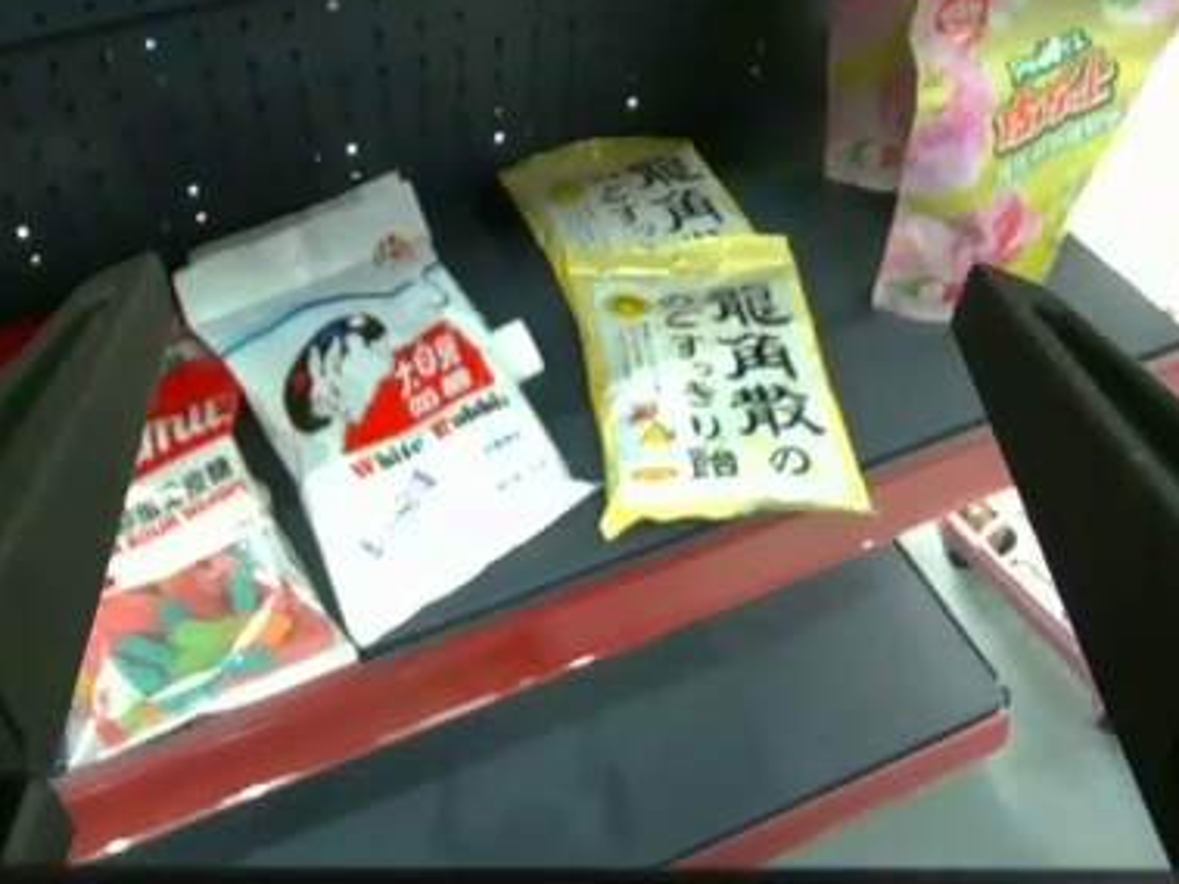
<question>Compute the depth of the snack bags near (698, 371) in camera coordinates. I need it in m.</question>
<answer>0.543 meters.</answer>
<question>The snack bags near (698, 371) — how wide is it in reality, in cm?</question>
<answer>12.5 centimeters.</answer>
